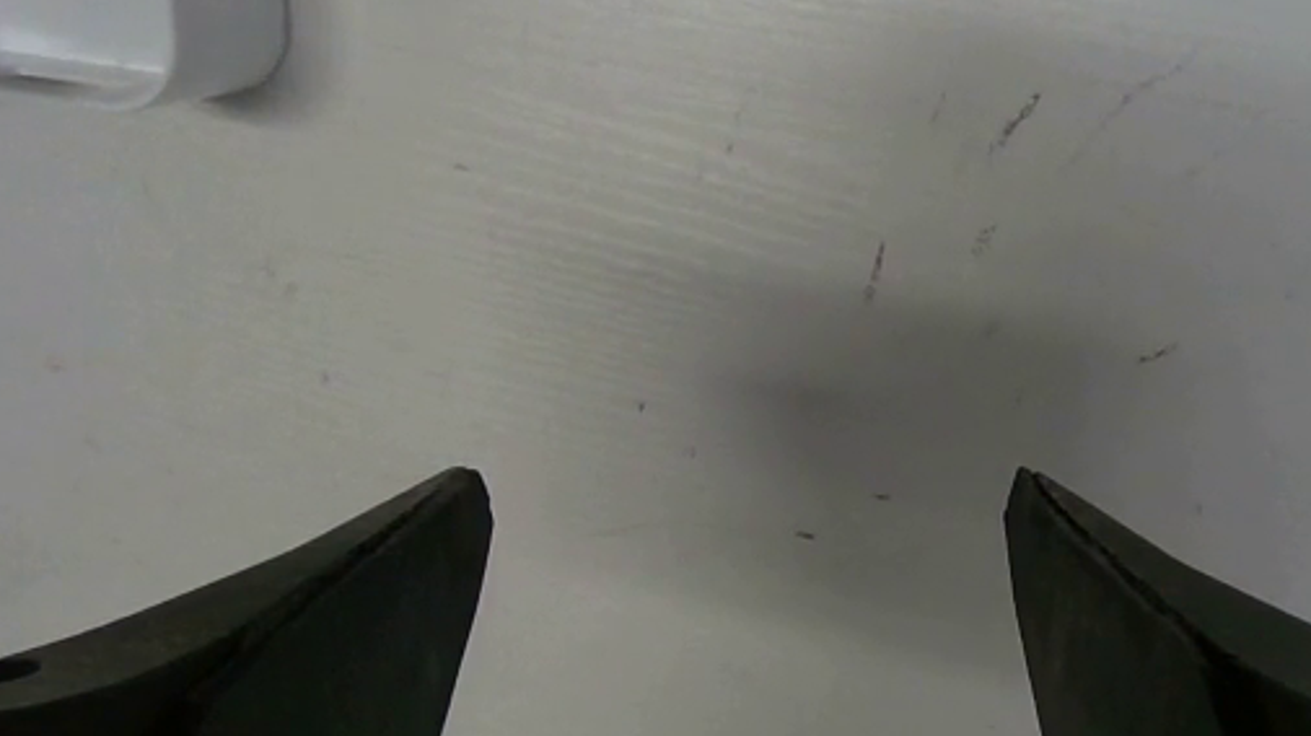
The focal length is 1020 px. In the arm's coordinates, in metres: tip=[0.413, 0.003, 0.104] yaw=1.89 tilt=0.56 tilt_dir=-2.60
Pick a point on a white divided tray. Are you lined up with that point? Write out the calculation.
White divided tray: at (169, 11)
Where the gripper would land: (816, 327)
Error right in the image ~ -0.118 m
Error up in the image ~ 0.067 m
Image right, in the arm's axes = (cos(yaw), sin(yaw)) = (cos(1.89), sin(1.89)) = (-0.314, 0.949)
Image up, in the arm's axes = (-sin(yaw), cos(yaw)) = (-0.949, -0.314)
Move = error right * image right + error up * image up = -0.118 * (-0.314, 0.949) + 0.067 * (-0.949, -0.314) = (-0.027, -0.133) m
Target = tip + move = (0.413, 0.003) + (-0.027, -0.133) = (0.386, -0.130) m
Length of the move = sqrt((-0.027)**2 + (-0.133)**2) = 0.136 m
Lined up (within 0.02 m)? 0.136 >= 0.02, so no
